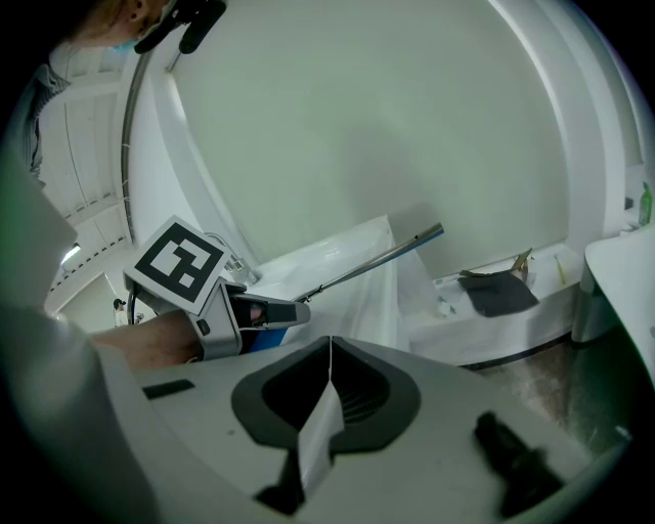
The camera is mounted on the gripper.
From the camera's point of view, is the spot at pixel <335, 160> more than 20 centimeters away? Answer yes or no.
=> yes
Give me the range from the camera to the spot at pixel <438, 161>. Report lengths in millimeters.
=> 374 millimeters
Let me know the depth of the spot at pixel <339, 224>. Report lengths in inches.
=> 23.6 inches
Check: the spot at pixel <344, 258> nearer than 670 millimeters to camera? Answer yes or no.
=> yes
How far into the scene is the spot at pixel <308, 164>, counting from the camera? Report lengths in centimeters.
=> 51.8 centimeters
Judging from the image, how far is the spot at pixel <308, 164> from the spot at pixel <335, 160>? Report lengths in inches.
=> 4.1 inches
